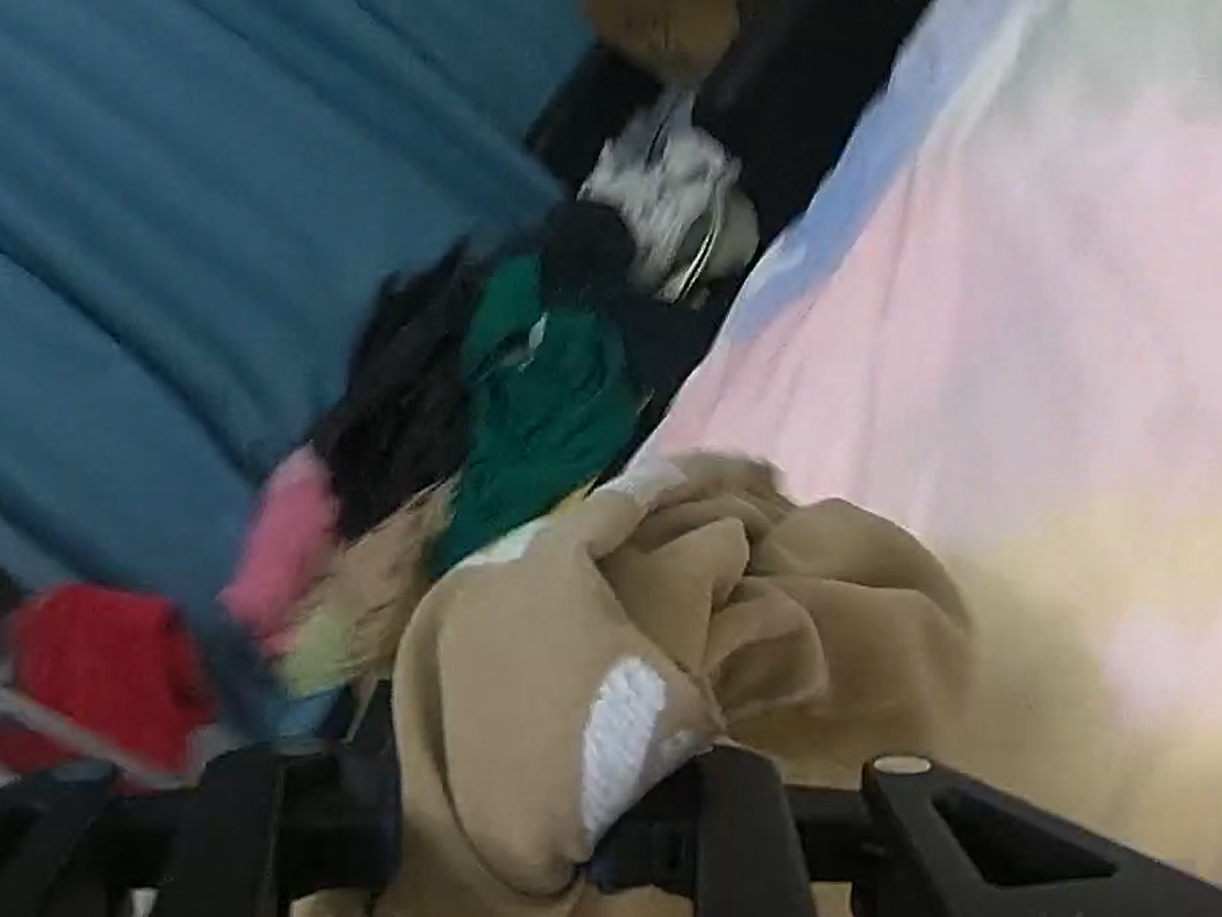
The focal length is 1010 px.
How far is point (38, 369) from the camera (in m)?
1.381
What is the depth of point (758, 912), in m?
0.067
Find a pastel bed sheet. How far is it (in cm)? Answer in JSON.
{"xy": [1155, 302], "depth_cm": 33.6}
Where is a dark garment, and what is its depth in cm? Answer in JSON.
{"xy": [393, 436], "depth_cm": 128.7}
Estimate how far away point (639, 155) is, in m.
1.333
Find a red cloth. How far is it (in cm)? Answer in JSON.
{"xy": [109, 661], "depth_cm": 119.2}
